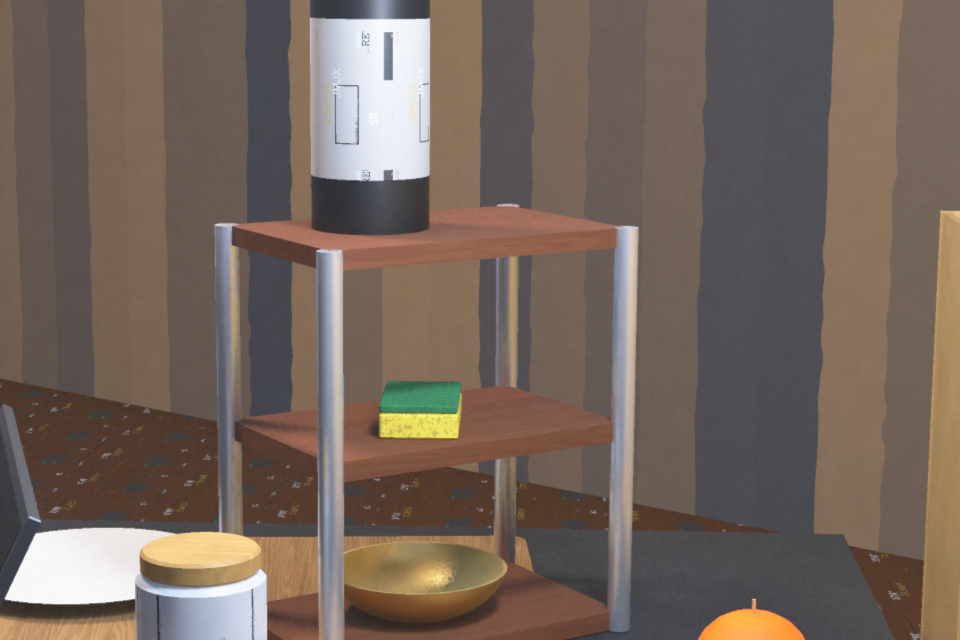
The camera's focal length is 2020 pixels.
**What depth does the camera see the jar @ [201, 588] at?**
1.28 m

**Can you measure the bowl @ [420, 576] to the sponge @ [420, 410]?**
0.19 m

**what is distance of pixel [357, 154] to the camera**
1.46 m

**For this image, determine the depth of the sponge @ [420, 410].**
1.48 m

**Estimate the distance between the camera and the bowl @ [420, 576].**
1.62 m

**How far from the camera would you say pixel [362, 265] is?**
1.40 m

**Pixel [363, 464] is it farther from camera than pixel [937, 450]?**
No

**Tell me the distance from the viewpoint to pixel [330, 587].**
1.42 m

